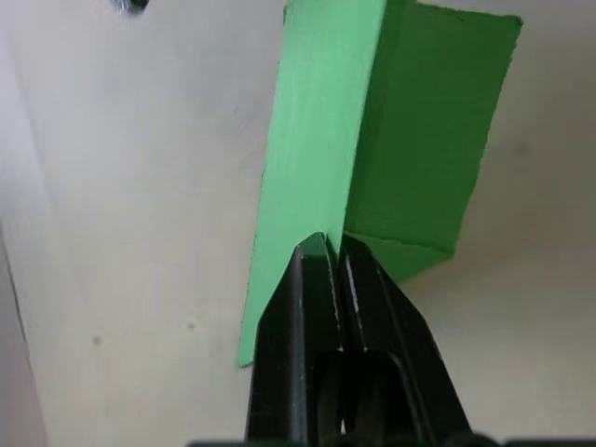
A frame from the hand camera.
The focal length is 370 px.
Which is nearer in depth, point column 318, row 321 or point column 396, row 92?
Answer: Point column 318, row 321.
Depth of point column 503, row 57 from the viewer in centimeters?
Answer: ~9.0 cm.
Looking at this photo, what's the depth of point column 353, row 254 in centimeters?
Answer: ~7.7 cm.
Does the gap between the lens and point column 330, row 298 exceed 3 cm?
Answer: Yes.
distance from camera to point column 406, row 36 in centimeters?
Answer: ~8.3 cm.
